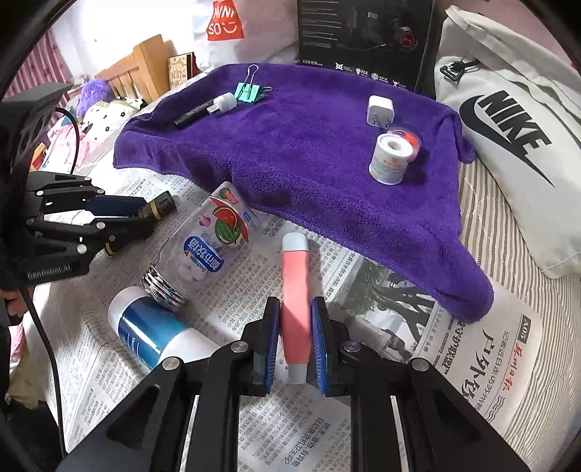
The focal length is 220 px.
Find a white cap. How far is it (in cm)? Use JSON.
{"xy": [293, 241], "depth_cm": 13.3}
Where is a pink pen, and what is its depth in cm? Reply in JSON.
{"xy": [295, 312], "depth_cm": 11.2}
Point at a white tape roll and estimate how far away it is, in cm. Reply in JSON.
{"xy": [392, 154], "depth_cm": 13.9}
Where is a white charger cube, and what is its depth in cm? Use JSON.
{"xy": [380, 107], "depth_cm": 18.0}
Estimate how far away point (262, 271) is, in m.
0.138
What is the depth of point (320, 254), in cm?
14.1
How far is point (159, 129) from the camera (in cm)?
21.3
